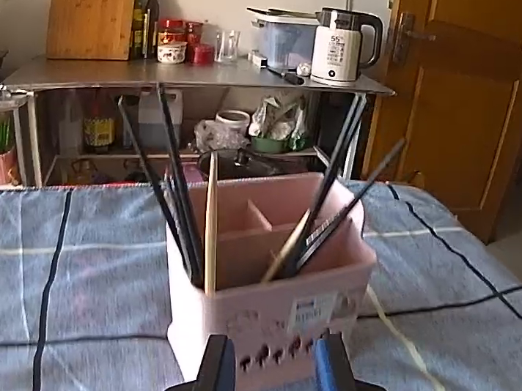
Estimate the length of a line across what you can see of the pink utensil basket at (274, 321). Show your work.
True size ≈ 17.3 cm
Edges: (271, 178), (271, 386)
Apparent size = 386 - 178 = 208 px
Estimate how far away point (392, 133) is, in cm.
159.1
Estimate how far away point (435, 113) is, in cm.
159.5
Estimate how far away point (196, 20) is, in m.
1.516
